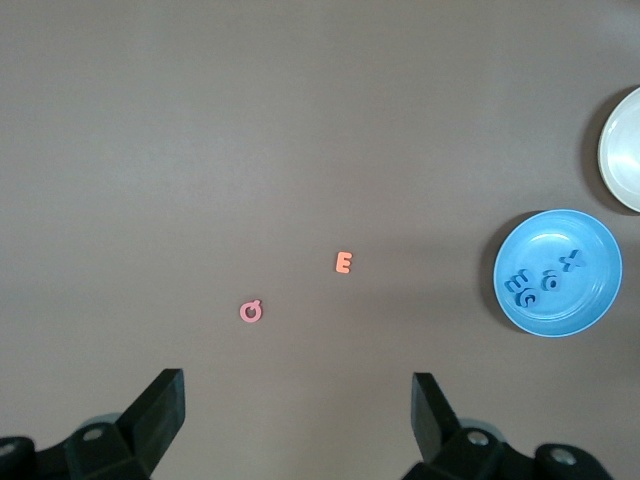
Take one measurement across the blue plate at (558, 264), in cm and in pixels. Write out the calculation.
Actual size ≈ 19.5 cm
Opposite edges: (558, 210), (558, 336)
Size in the image = 336 - 210 = 126 px
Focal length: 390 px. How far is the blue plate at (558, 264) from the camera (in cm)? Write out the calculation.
Distance = focal length × actual size / size in the image = 390 × 19.5 / 126 = 60.4 cm
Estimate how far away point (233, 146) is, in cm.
58.0
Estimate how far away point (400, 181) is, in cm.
58.9
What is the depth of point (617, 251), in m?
0.58
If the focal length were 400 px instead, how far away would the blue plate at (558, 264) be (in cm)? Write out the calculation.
Distance = focal length × actual size / size in the image = 400 × 19.5 / 126 = 61.9 cm
